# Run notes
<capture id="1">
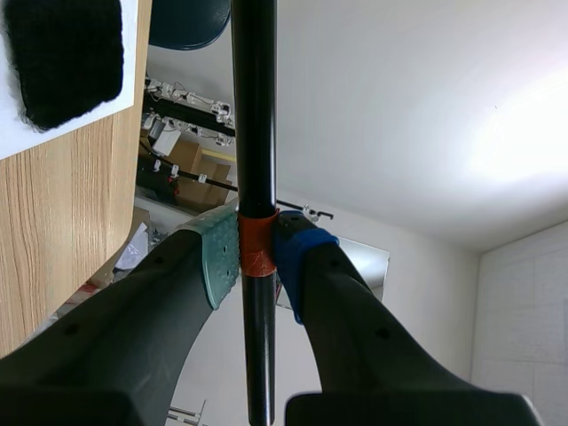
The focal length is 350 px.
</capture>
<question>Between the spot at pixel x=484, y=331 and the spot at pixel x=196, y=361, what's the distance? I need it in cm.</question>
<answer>191 cm</answer>
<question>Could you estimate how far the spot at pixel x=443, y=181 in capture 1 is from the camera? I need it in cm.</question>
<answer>192 cm</answer>
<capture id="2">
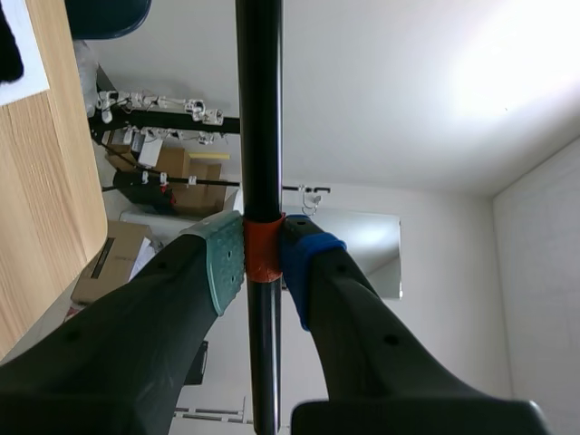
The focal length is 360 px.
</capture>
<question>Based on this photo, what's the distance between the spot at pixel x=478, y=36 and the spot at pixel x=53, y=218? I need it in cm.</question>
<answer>150 cm</answer>
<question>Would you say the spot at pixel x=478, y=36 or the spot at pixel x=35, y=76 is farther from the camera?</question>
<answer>the spot at pixel x=478, y=36</answer>
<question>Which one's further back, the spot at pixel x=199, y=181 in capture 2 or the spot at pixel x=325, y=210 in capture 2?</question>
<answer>the spot at pixel x=325, y=210 in capture 2</answer>
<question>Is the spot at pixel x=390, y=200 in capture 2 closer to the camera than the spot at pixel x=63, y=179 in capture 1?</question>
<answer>no</answer>
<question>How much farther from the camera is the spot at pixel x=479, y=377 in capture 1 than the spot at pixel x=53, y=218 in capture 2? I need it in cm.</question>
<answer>178 cm</answer>
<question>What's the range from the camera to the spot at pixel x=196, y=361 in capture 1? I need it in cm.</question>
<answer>215 cm</answer>
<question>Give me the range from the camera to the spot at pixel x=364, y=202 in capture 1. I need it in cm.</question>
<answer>240 cm</answer>
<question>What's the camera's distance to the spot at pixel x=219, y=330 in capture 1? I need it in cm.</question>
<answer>223 cm</answer>
